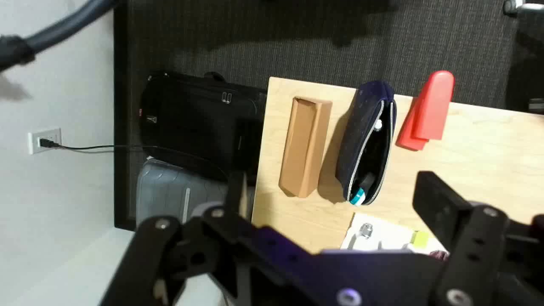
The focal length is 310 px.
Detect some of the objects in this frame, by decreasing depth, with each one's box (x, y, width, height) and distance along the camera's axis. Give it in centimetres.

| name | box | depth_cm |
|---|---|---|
| gray suitcase | [136, 158, 119, 68] | 125.0 |
| black suitcase | [140, 71, 126, 113] | 113.3 |
| white wall outlet | [28, 128, 34, 26] | 103.5 |
| black power plug | [39, 139, 21, 9] | 100.0 |
| brown cardboard box | [279, 97, 53, 101] | 50.5 |
| red stapler | [397, 71, 57, 79] | 48.7 |
| dark blue pencil case | [335, 81, 62, 125] | 48.5 |

